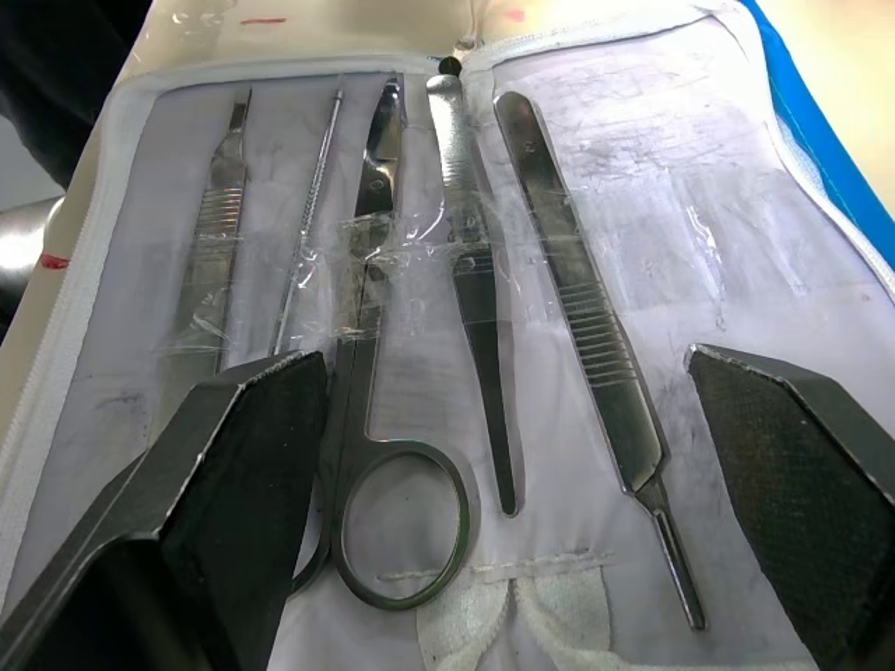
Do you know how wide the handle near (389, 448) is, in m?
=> 0.021 metres
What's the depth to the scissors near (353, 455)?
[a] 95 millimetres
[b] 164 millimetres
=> a
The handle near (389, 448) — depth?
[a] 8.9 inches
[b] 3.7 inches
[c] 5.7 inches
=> b
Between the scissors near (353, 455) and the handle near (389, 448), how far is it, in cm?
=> 0.6 centimetres
